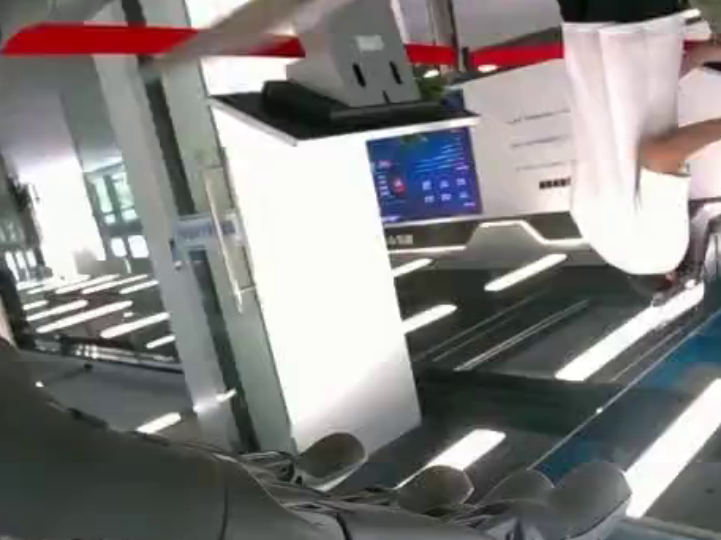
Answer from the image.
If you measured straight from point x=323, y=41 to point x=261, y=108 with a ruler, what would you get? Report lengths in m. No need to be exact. 0.2
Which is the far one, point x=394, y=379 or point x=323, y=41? point x=394, y=379
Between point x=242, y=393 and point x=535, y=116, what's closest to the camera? point x=242, y=393
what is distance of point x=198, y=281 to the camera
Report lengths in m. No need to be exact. 4.1
